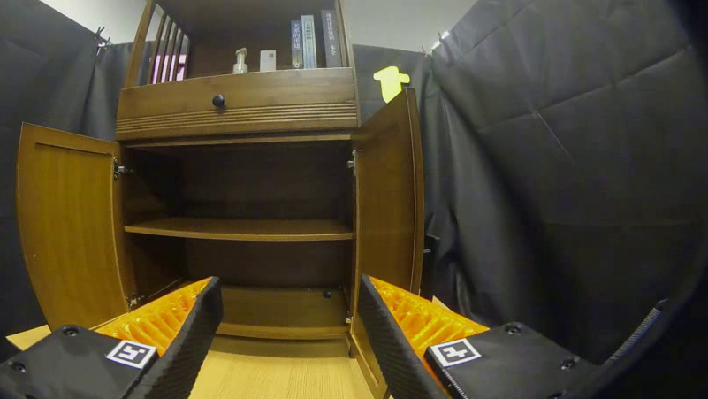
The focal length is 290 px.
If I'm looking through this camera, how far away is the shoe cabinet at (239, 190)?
0.902 metres
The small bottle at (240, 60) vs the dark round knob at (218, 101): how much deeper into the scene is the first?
0.238 metres
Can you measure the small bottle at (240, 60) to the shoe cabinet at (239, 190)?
0.493 metres
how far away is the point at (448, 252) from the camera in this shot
1.359 metres
